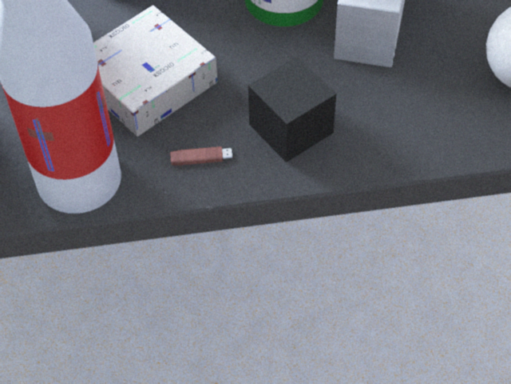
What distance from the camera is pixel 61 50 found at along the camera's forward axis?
57.5 cm

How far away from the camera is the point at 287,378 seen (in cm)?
148.0

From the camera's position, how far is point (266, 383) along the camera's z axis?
4.843 feet

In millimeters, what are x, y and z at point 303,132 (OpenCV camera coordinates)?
(33, -42, 701)

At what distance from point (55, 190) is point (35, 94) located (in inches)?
3.92

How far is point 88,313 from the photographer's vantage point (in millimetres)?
1549

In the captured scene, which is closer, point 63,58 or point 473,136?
point 63,58

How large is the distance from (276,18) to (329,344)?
0.819m

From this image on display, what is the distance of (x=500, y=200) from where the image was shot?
1.658 m

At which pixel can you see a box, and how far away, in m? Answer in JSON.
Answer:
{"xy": [151, 70], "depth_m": 0.730}

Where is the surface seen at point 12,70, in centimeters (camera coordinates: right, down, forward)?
(-14.2, -7.0, 58.0)

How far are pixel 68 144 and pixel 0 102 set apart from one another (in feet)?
0.481

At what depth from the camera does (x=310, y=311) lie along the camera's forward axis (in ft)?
5.066

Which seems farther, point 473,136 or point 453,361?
point 453,361

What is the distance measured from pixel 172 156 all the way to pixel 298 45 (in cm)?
14.6

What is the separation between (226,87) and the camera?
757 mm

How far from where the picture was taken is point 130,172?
0.712 metres

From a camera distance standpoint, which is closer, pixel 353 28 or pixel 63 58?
pixel 63 58
